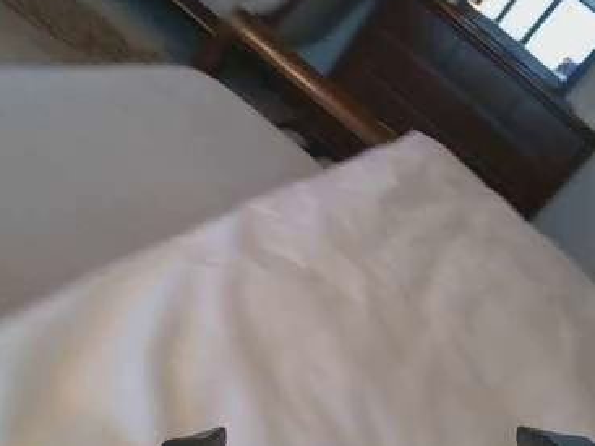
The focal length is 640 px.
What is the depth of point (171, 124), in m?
1.092
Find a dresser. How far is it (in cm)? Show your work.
Position in the image: (427, 70)
Endpoints: (363, 28), (575, 169)
Apparent span = √((575 − 363)² + (169 − 28)²) = 255 px
Physical span ≈ 111.9 cm
Distance from the camera = focal length × physical span / apparent span = 640 × 111.9 / 255 = 280.8 cm
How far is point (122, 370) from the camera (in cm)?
34.9
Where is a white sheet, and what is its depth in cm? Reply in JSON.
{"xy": [373, 318], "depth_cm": 58.4}
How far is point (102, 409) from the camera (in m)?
0.319
